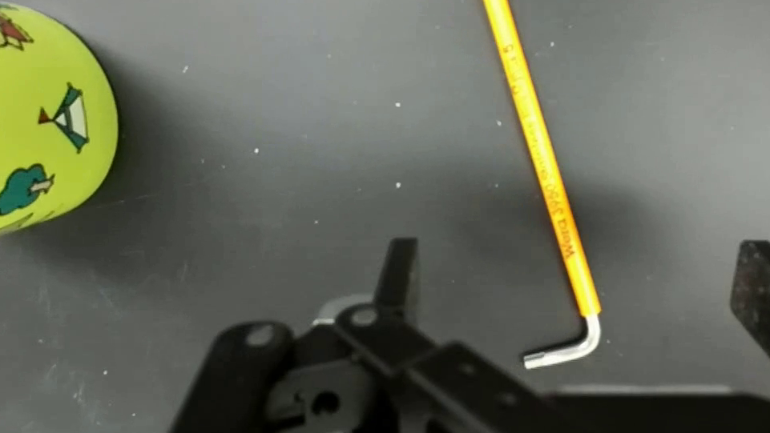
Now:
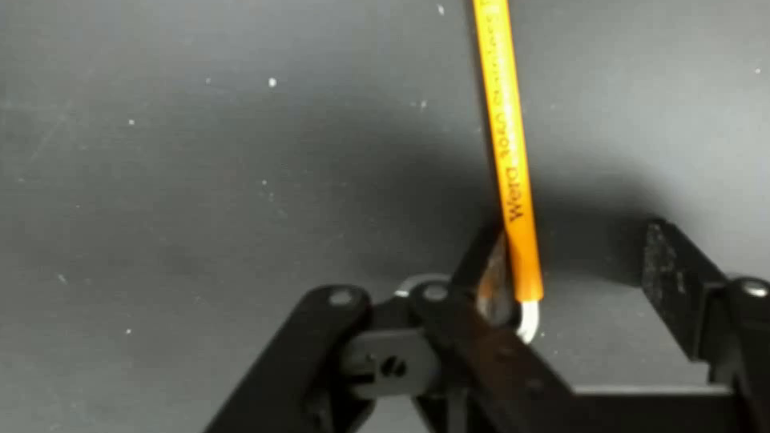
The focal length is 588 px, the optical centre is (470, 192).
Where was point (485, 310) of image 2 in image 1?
on the gripper
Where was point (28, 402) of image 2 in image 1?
hidden
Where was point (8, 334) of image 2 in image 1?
hidden
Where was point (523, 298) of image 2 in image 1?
[585, 313]
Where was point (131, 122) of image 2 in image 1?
[315, 222]
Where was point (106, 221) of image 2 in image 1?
[304, 287]
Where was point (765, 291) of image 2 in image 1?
on the gripper
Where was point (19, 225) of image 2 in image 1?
[253, 296]
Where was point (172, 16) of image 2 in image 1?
[335, 153]
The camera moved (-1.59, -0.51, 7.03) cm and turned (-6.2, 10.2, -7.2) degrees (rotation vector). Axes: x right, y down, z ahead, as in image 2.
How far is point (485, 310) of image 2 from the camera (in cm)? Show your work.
In image 1: it moves with the camera, so can't triangulate
Estimated depth ~ 11.8 cm
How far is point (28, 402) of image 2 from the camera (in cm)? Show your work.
In image 1: hidden, so can't triangulate
Estimated depth ~ 16.9 cm
